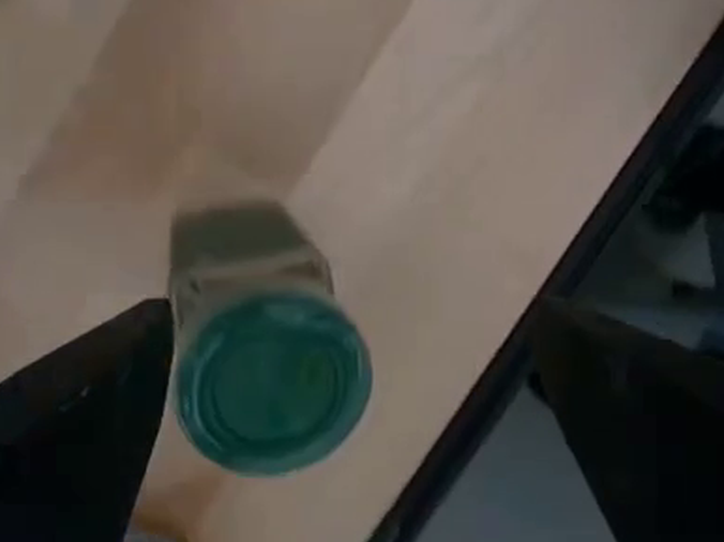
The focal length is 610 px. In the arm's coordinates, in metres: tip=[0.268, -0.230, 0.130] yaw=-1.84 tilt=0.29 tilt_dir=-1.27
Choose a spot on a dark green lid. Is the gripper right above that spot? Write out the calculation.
Dark green lid: at (272, 377)
Spot straight below the gripper: (243, 202)
Offset right in the image ≈ -0.009 m (as if seen from straight overhead; perspective puts the point's pixel right of the landing spot)
Offset up in the image ≈ -0.023 m
Image right, in the arm's axes = (cos(yaw), sin(yaw)) = (cos(-1.84), sin(-1.84)) = (-0.266, -0.964)
Image up, in the arm's axes = (-sin(yaw), cos(yaw)) = (0.964, -0.266)
Move = offset right · image right + offset up · image up = -0.009 · (-0.266, -0.964) + (-0.023) · (0.964, -0.266) = (-0.020, 0.015) m
New position = tip + move = (0.268, -0.230) + (-0.020, 0.015) = (0.248, -0.215) m
Length of the move = √((-0.020)² + 0.015²) = 0.025 m
Lined up (within 0.02 m)? 0.025 ≥ 0.02, so no
